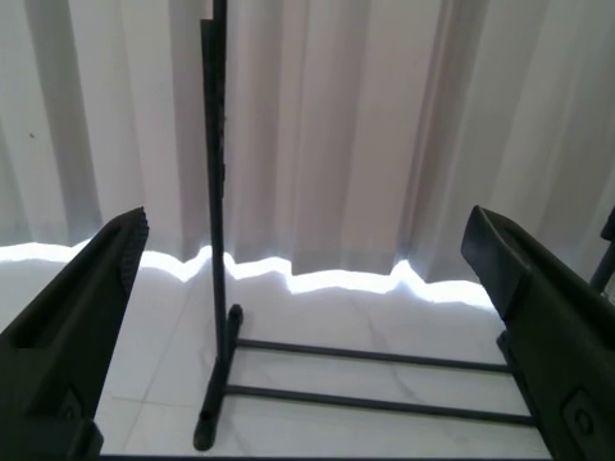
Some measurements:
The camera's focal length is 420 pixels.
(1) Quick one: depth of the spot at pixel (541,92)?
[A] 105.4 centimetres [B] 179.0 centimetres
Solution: A
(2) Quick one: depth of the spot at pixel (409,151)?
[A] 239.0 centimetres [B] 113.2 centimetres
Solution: B
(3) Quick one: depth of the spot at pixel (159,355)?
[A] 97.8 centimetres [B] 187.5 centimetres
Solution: A
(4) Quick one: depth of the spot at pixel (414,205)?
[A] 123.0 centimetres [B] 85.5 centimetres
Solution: A
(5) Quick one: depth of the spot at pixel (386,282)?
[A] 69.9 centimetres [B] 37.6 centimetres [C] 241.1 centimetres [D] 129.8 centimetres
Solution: D
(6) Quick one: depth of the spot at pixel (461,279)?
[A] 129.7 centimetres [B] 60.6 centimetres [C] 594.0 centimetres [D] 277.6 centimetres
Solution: A
